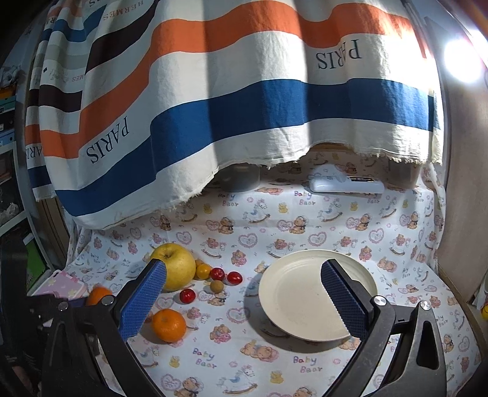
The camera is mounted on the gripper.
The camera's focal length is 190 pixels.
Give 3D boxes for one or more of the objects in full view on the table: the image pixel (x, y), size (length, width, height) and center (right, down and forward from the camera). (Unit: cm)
- orange fruit: [169, 325], [4.7, 4.0, 4.1], [-10.1, 17.9, 19.9] cm
- red cherry tomato: [187, 296], [2.6, 1.6, 2.0], [-9.2, 16.3, 26.9] cm
- red cherry tomato: [234, 278], [2.4, 1.4, 1.8], [-1.6, 14.2, 30.8] cm

